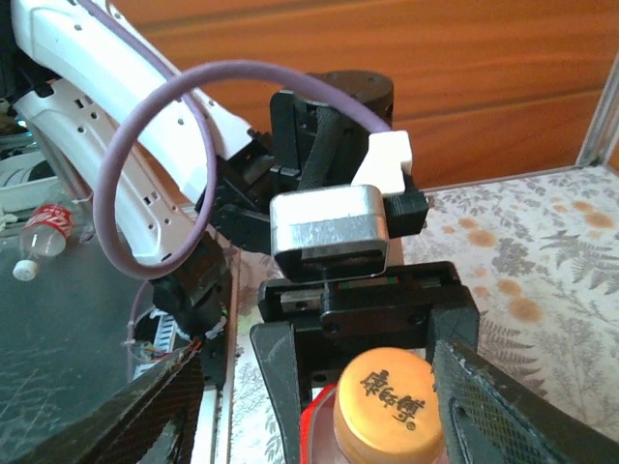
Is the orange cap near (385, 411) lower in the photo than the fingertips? yes
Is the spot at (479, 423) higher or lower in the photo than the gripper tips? lower
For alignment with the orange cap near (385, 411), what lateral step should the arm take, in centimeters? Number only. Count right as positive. 1.7
